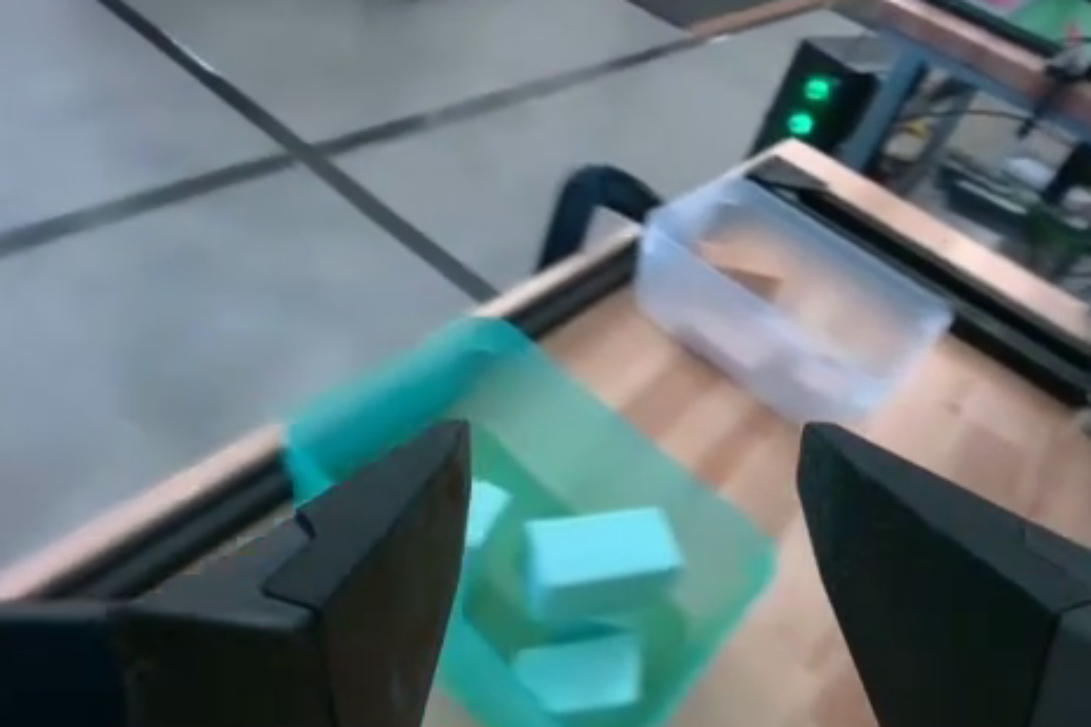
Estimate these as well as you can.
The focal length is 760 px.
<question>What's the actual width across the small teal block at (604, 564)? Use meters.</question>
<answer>0.039 m</answer>
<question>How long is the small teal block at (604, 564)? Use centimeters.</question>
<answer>6.2 cm</answer>
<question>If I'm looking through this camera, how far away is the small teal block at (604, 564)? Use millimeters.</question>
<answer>298 mm</answer>
